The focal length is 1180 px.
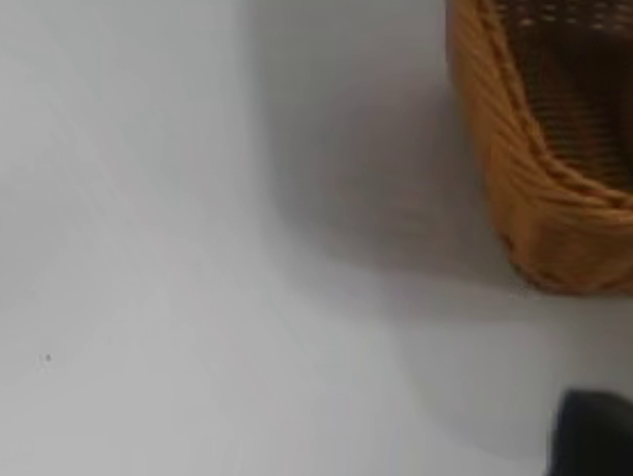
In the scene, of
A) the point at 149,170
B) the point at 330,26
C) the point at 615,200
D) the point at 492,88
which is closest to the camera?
the point at 615,200

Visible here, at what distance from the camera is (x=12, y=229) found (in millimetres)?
454

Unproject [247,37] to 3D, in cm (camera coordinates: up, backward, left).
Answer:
(9.3, -54.5, 3.2)

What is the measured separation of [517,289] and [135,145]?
0.167m

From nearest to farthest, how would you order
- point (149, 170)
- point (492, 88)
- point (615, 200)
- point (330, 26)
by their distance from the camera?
point (615, 200) < point (492, 88) < point (149, 170) < point (330, 26)

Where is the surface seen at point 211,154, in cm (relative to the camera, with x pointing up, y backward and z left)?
(3.5, -49.7, 4.4)

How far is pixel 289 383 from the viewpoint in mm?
433

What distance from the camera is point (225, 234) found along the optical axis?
1.545 feet

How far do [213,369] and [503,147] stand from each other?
0.429 ft

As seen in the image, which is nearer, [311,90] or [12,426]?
[12,426]

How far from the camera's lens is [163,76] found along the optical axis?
0.520 m

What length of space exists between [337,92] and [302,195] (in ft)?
0.212

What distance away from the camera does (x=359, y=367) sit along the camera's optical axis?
44.3cm

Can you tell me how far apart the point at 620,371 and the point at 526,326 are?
3.8cm

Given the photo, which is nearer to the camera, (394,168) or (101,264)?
(101,264)

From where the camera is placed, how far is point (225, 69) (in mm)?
530

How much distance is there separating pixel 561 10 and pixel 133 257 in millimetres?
234

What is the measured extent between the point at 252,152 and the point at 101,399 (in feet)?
0.447

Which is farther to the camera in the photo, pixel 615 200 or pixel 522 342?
pixel 522 342

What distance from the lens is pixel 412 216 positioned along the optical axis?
494 millimetres

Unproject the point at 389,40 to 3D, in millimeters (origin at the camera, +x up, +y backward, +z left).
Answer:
(93, -559, -34)

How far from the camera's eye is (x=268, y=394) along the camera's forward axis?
1.406ft

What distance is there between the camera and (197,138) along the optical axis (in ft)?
1.644
